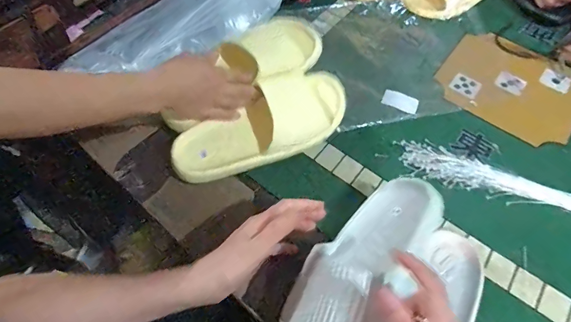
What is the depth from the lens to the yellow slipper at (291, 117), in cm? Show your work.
Edges: (170, 153), (345, 94)
Physical size parallel to the image plane ≈ 24.8 cm
Apparent size = sqrt((345 - 170)^2 + (153 - 94)^2) = 185 px
Focal length ≈ 370 px
Distance = focal length * physical size / apparent size = 370 * 24.8 / 185 = 49.6 cm
